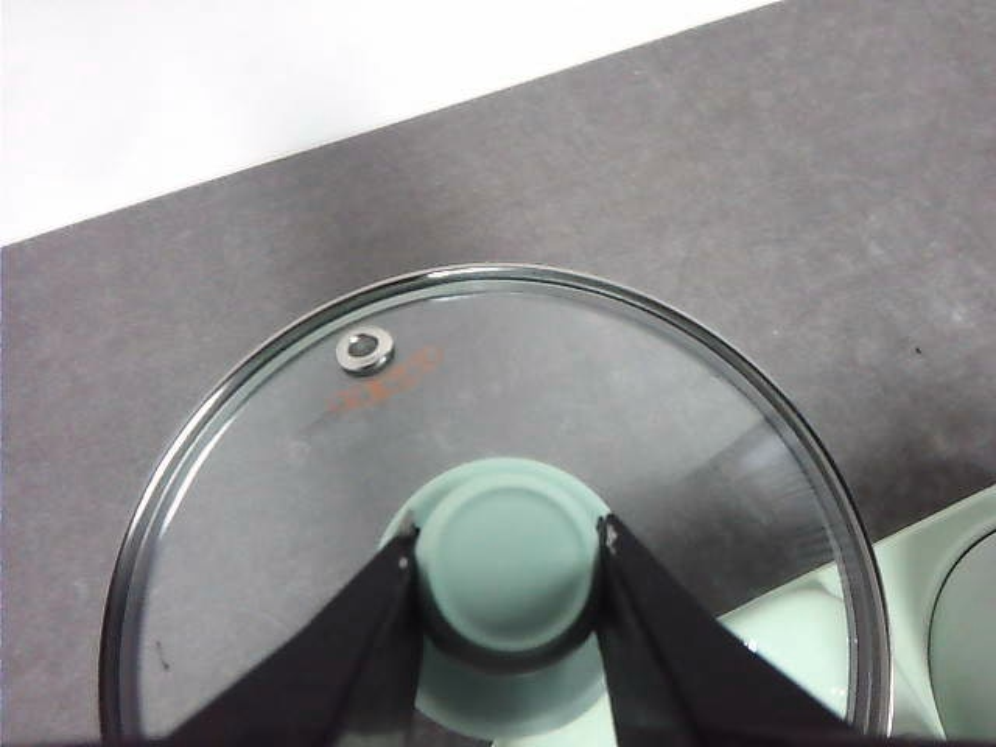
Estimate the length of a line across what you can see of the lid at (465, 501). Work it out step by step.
Physical size ≈ 15.4 cm
Endpoints: (142, 501), (848, 501)
Size in the image = 848 − 142 = 706 px
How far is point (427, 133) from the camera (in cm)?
49.4
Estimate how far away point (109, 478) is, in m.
0.391
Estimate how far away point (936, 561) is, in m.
0.324
